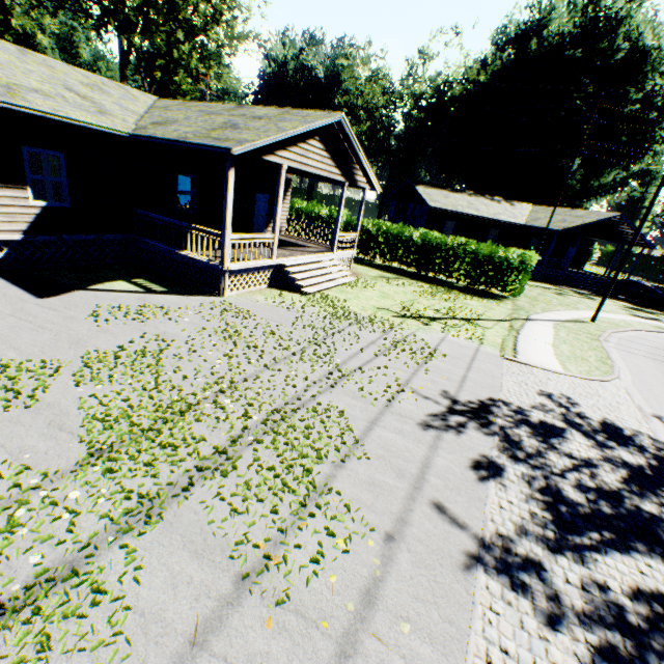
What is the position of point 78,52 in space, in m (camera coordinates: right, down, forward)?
(-44.08, -48.58, 57.69)

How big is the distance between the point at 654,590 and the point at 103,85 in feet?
69.2

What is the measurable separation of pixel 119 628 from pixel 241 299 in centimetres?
935

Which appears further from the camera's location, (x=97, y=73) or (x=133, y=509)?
(x=97, y=73)

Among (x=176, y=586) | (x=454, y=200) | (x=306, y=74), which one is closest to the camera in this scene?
(x=176, y=586)

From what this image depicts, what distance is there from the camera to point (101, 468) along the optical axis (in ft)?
14.1

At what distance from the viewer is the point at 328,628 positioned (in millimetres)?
3189

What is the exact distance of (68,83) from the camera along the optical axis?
11562mm

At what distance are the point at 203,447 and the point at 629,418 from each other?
32.2ft

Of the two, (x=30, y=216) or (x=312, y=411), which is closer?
(x=312, y=411)

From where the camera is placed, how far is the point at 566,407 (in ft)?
26.7

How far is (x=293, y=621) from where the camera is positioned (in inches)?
125

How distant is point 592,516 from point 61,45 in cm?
8430

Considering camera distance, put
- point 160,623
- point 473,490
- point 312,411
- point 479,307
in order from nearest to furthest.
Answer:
point 160,623 < point 473,490 < point 312,411 < point 479,307

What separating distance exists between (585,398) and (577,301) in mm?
17591

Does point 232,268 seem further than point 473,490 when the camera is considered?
Yes

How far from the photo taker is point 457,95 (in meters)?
40.3

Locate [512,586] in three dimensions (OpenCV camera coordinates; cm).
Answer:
(209, 296, 385)

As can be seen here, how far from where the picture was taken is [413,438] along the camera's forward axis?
6078 millimetres

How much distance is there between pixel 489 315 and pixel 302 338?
10077mm

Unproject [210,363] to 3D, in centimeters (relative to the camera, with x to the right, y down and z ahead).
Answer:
(-264, 68, 718)

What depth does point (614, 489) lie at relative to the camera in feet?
18.5

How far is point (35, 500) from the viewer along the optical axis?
3.82 m
